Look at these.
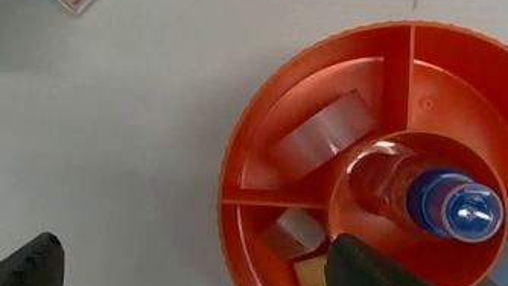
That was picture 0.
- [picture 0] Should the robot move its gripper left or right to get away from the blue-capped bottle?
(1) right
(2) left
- (2)
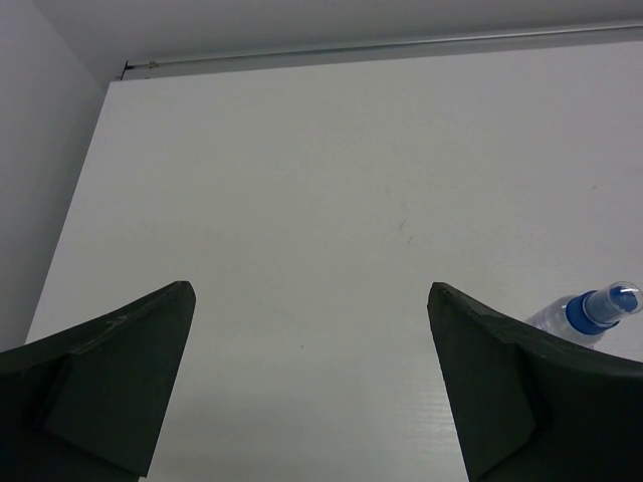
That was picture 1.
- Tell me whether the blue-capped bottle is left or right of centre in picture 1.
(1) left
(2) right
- (2)
